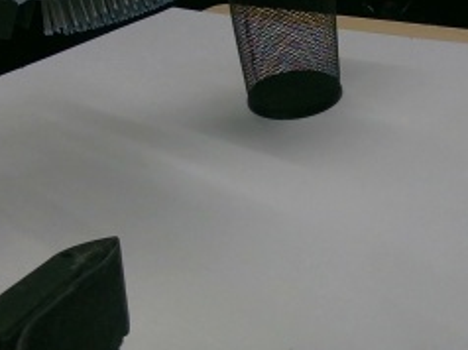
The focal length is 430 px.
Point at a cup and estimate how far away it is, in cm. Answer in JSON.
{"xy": [284, 18], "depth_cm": 29.4}
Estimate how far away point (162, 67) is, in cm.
46.8
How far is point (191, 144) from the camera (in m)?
0.336
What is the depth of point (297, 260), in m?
0.231
